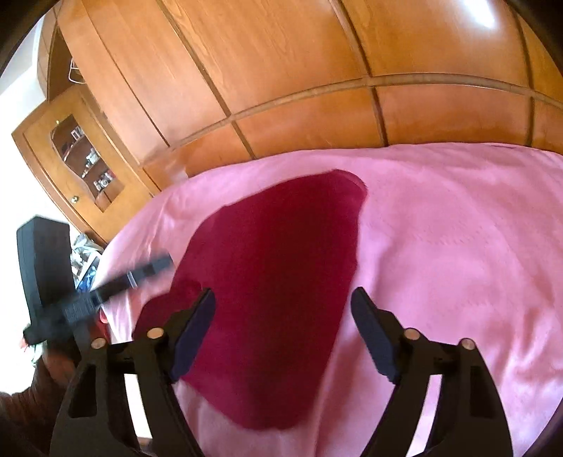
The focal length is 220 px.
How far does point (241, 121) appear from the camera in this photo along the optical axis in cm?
60.6

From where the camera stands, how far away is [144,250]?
1.836 ft

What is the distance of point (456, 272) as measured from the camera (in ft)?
0.61

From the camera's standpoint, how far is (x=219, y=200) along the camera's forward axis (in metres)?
0.57

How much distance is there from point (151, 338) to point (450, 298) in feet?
0.84

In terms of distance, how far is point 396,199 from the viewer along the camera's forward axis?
0.29 meters

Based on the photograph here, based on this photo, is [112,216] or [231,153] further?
[112,216]

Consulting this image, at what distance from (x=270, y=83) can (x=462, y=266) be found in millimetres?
565

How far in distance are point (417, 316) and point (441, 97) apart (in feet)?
1.48

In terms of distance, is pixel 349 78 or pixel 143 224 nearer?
pixel 349 78

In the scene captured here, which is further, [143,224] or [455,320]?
[143,224]

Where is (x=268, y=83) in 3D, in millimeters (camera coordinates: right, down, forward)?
(-32, -394, 471)

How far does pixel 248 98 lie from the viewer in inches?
20.82

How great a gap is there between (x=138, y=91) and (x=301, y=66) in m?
0.71

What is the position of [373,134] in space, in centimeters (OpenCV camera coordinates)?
(23.1, -24.9, 46.9)

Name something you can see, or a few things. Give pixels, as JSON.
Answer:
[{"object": "folded red cloth", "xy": [278, 292]}, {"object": "glass-fronted cabinet", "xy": [84, 158]}]

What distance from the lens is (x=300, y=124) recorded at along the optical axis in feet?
1.78

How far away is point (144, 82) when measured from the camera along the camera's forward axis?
0.57 meters
